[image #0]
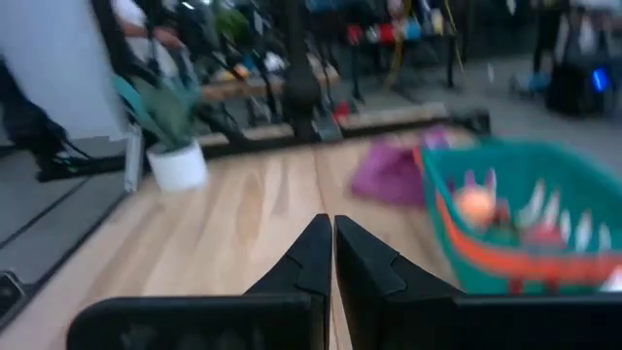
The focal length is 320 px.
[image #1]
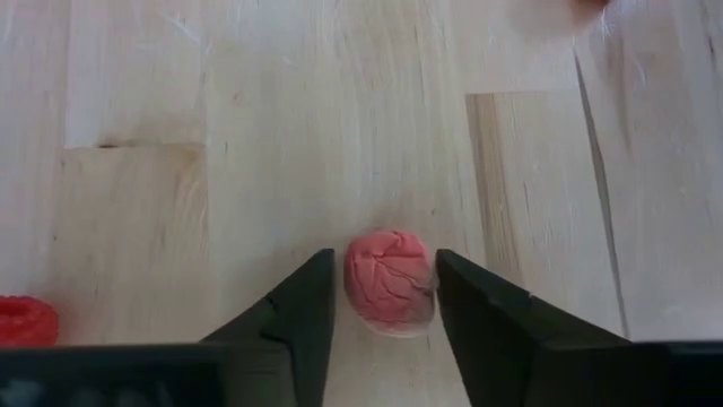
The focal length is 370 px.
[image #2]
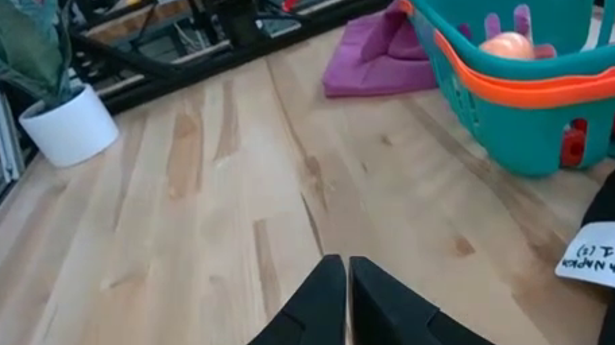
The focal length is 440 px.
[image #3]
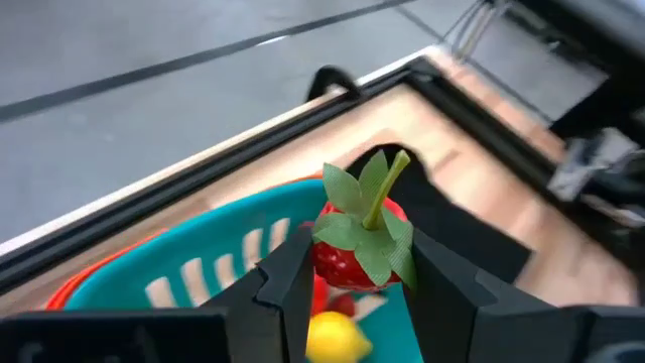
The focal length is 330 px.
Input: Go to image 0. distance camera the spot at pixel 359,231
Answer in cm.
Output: Estimated at 9.0 cm.
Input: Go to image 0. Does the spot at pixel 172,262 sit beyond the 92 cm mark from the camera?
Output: No
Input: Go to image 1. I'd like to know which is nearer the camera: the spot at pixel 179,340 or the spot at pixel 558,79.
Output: I'd say the spot at pixel 179,340.
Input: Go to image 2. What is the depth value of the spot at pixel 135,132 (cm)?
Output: 61.3 cm or so.
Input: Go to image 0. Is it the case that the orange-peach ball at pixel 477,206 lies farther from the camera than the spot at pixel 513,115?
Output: No
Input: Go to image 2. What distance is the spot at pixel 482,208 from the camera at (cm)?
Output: 28.2 cm or so.
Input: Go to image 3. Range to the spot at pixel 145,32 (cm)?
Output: Close to 168.6 cm.
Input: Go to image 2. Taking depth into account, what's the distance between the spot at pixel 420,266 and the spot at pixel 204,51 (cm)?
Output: It comes to 62.3 cm.
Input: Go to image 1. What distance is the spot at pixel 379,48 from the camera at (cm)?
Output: Depth: 13.0 cm.
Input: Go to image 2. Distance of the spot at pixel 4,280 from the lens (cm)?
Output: Looks like 39.7 cm.
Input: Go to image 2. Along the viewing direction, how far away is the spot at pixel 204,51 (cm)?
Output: Close to 76.9 cm.
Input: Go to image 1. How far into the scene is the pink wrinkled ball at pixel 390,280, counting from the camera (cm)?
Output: Around 9.6 cm.
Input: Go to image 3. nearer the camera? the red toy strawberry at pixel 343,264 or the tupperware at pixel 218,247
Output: That's the red toy strawberry.
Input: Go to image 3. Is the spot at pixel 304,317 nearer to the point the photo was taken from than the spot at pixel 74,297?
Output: Yes
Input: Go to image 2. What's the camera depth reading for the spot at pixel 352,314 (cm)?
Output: 9.3 cm.
